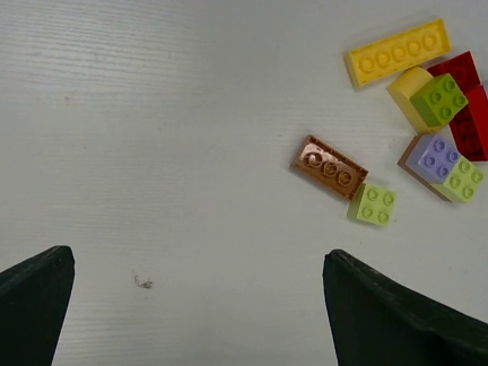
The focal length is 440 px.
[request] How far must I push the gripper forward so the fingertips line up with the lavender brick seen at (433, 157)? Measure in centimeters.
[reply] Around 18.6 cm forward.
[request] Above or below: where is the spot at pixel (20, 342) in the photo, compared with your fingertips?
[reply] The spot at pixel (20, 342) appears below the fingertips in the photo.
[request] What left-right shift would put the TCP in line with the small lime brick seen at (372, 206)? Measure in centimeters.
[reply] It's 14.3 cm right.
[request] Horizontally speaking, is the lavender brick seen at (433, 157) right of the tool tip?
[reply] yep
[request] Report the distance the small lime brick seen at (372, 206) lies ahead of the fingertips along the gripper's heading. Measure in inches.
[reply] Roughly 6.3 in.
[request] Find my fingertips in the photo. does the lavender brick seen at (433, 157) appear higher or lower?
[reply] The lavender brick seen at (433, 157) is higher in the photo.
